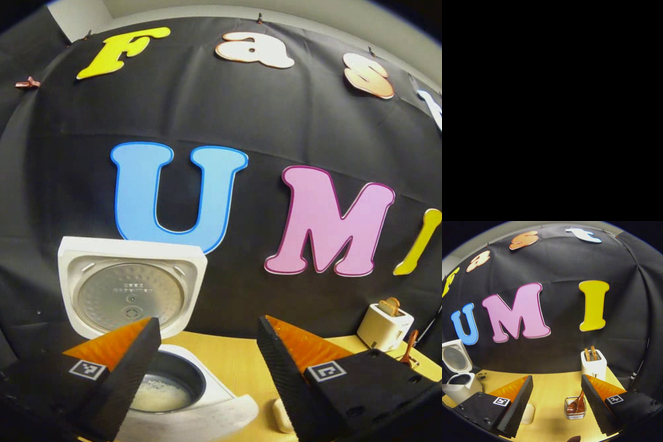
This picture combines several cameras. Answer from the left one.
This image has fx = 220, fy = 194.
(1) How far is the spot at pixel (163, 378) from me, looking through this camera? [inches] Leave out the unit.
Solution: 13.1
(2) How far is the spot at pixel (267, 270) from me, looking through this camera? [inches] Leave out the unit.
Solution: 21.2
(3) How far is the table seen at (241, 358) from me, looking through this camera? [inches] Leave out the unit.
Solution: 20.4
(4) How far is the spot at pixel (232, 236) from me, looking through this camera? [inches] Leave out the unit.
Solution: 20.4
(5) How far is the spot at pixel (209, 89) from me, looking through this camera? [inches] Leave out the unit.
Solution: 18.1
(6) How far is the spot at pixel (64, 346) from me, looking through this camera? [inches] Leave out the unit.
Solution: 20.4
